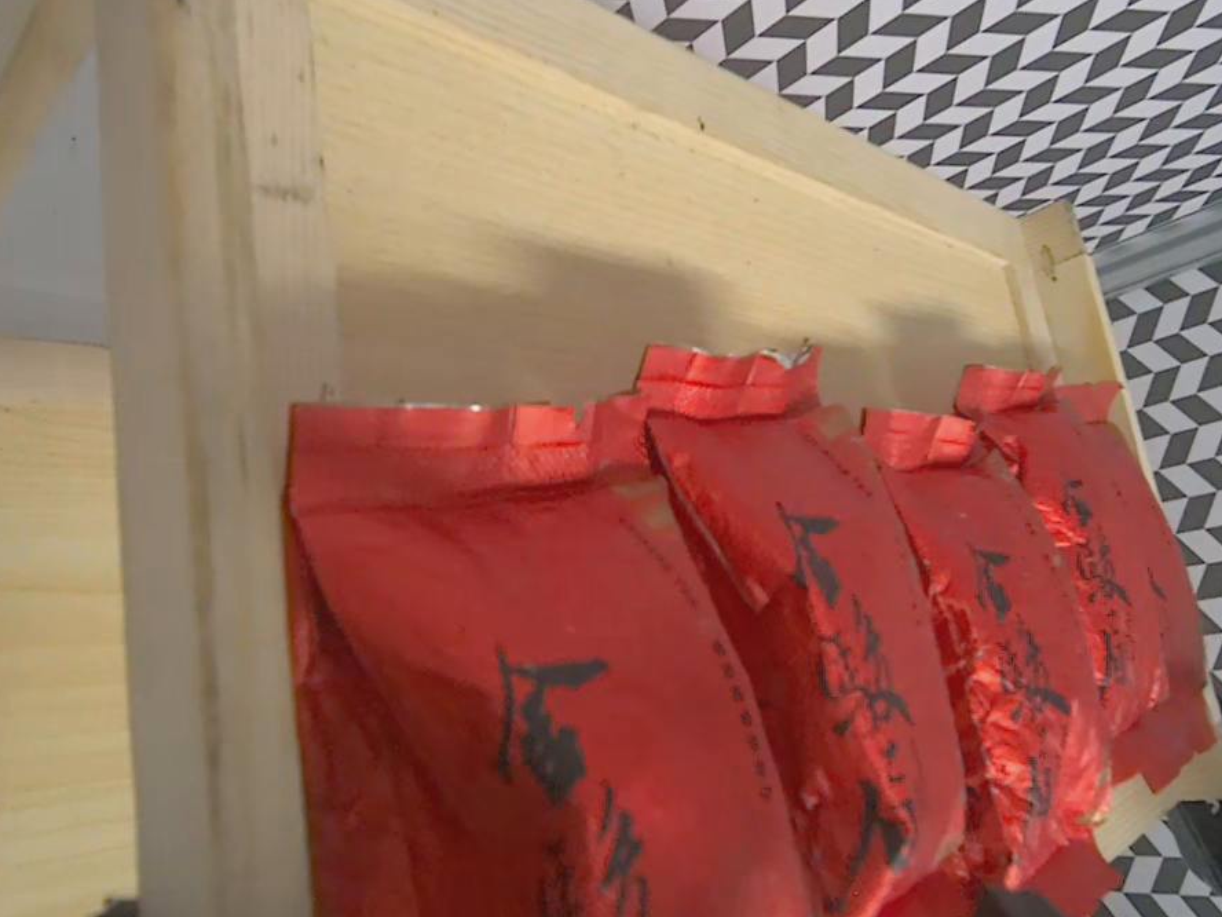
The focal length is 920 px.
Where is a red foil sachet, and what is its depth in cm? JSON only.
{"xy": [551, 837], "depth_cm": 8.0}
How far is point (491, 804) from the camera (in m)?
0.083
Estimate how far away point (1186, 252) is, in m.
0.764
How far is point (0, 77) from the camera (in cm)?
13.0
